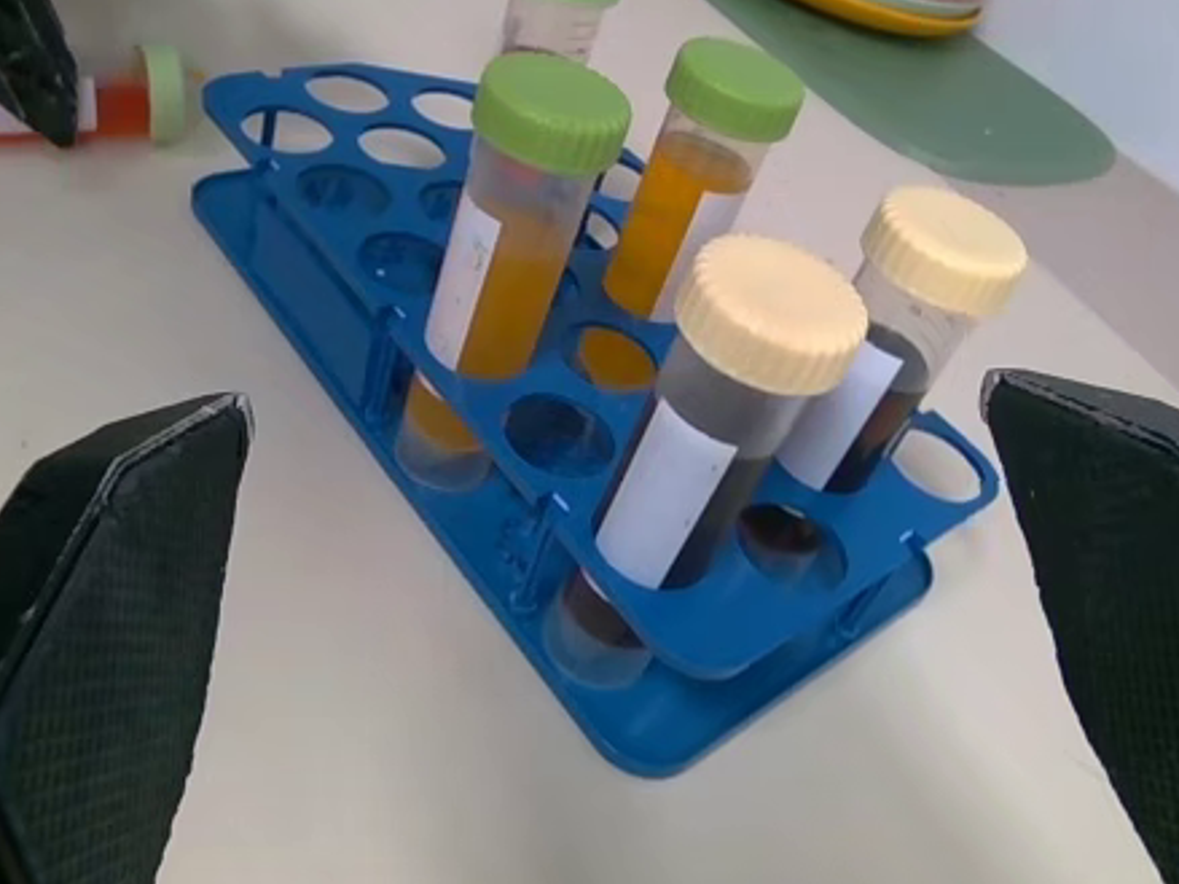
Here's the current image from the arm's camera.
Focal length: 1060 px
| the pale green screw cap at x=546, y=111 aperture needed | 0.032 m |
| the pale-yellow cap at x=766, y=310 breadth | 0.032 m |
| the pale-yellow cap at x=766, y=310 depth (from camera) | 0.185 m |
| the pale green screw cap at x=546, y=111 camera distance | 0.219 m |
